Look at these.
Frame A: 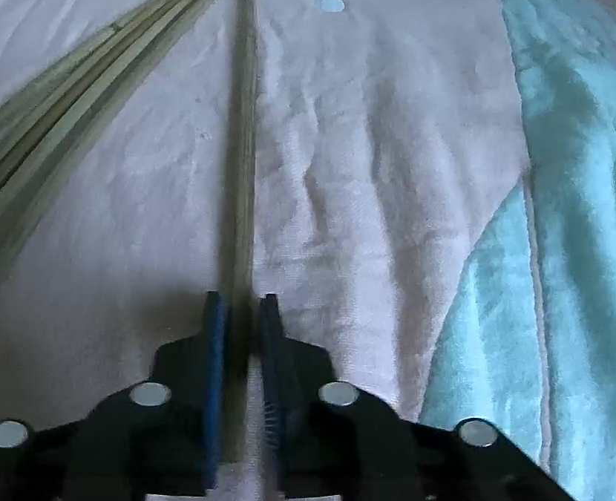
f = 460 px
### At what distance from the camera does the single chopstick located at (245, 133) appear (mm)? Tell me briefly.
The camera is 169 mm from the single chopstick located at (245, 133).

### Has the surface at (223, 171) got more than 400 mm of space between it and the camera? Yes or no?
No.

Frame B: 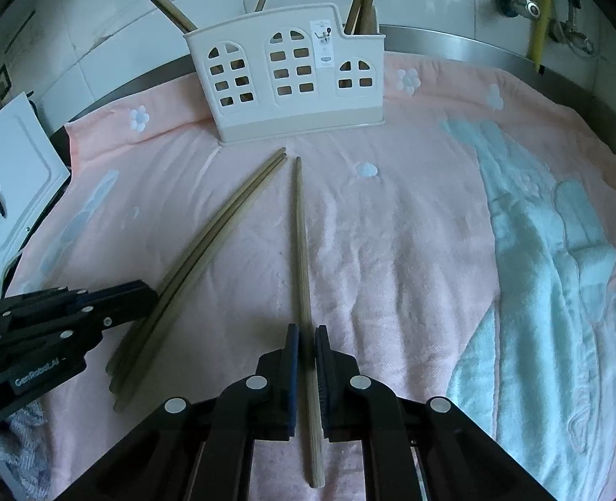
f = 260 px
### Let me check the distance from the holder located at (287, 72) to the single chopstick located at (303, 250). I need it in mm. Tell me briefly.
182 mm or so.

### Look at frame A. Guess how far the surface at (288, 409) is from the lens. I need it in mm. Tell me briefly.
The depth is 81 mm.

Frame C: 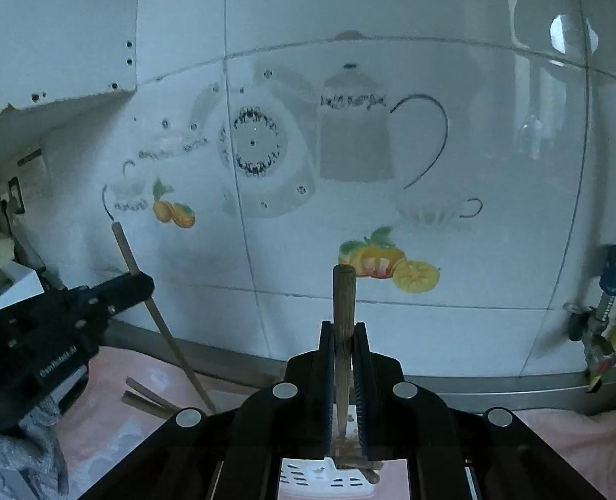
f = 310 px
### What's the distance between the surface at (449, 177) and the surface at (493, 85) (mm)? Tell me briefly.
Roughly 92 mm in a straight line.

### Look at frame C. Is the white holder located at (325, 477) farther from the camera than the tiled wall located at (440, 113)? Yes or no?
Yes.

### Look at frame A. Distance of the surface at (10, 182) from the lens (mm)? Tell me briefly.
149 mm from the camera.

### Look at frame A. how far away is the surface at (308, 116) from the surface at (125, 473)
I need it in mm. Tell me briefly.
Straight line: 148 mm.

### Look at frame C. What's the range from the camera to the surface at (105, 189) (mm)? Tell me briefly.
Its depth is about 358 mm.

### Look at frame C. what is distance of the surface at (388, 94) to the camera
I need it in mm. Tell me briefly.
I'd estimate 224 mm.

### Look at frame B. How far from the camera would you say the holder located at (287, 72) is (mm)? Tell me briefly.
212 mm, roughly.

